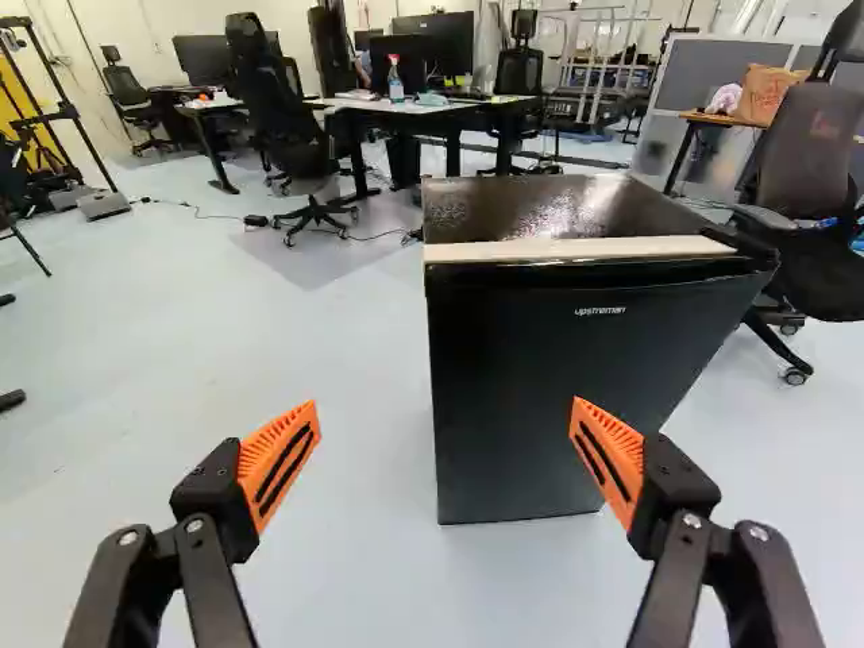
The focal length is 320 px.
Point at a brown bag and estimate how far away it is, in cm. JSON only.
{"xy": [768, 95], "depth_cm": 192.6}
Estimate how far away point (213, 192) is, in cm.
321.6
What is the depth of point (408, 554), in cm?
83.7
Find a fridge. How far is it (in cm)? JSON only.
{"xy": [540, 392], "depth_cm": 54.4}
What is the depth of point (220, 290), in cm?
181.6
